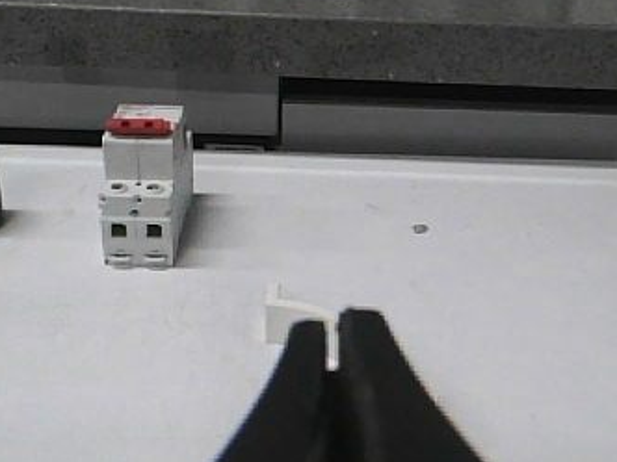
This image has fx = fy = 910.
camera to the spot at (370, 295) distance pls
Answer in centimeters. Looks like 46.0 cm.
checking depth order, the spot at (571, 154) or the spot at (275, 325) nearer the camera? The nearer one is the spot at (275, 325).
How far is the spot at (417, 130) from me, looking through this camera, in centimeters? Looks like 58.6 cm.
Is the spot at (290, 36) further away from the camera than the spot at (469, 412)? yes
I need the actual distance from the spot at (417, 130) to the spot at (469, 412), not the on-screen one. Answer in centimeters. That's roughly 24.1 cm.
